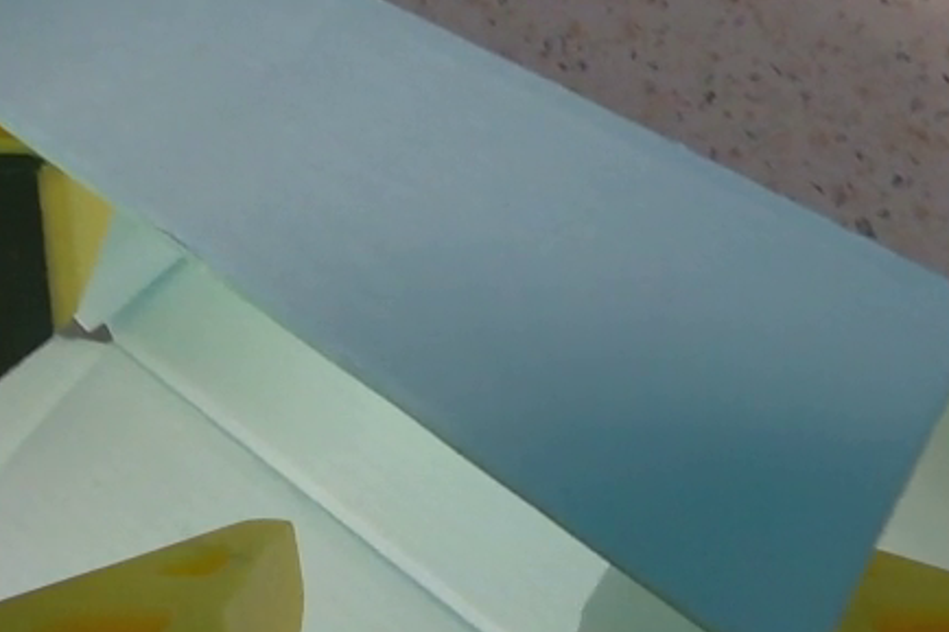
lateral/vertical alignment correction for the paper box near <563, 388>
(A) 0.2 inches right, 1.1 inches up (B) 0.2 inches right, 1.1 inches down
-> (A)
